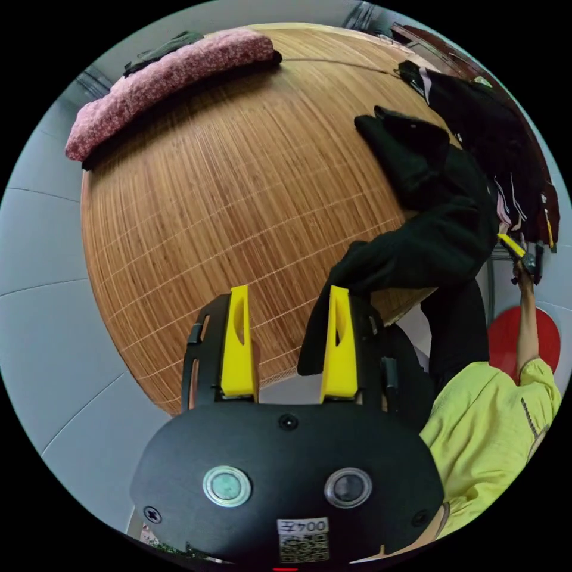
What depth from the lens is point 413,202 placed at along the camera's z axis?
244mm

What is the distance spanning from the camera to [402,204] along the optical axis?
0.845 ft

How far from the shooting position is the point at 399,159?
8.53 inches
